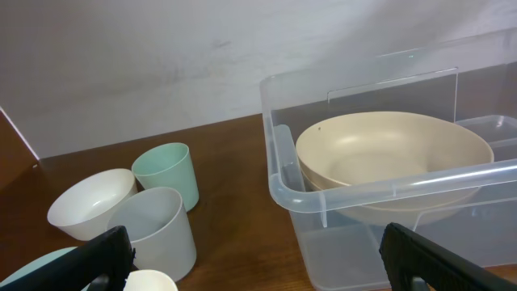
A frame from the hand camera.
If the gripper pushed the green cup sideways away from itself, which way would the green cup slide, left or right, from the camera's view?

left

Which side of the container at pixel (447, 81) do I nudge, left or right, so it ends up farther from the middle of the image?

left

